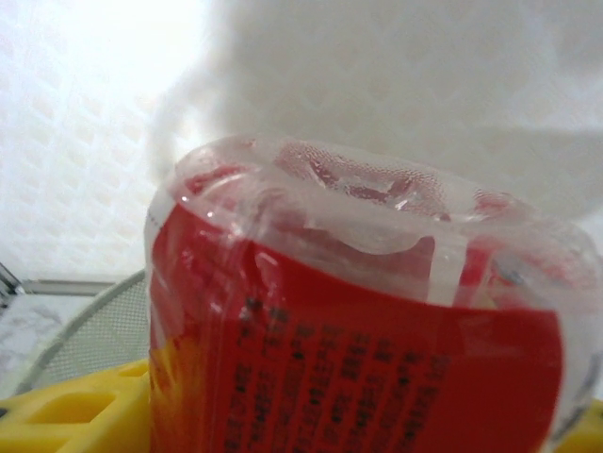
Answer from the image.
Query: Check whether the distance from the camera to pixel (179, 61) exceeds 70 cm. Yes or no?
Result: No.
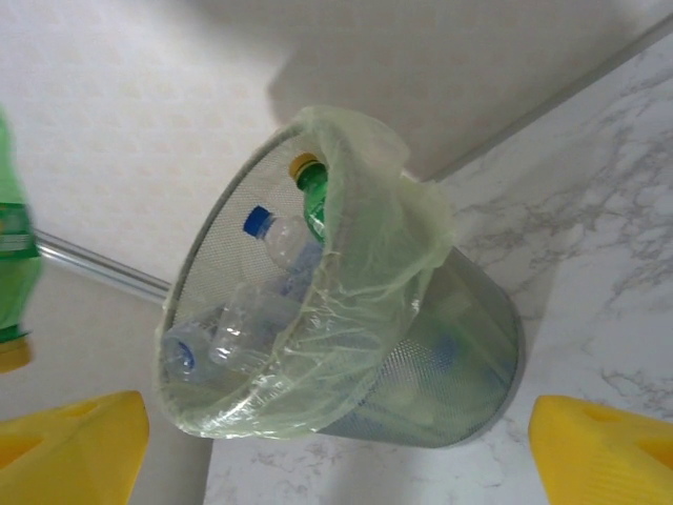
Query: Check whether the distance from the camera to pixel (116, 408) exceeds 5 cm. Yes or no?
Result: Yes.
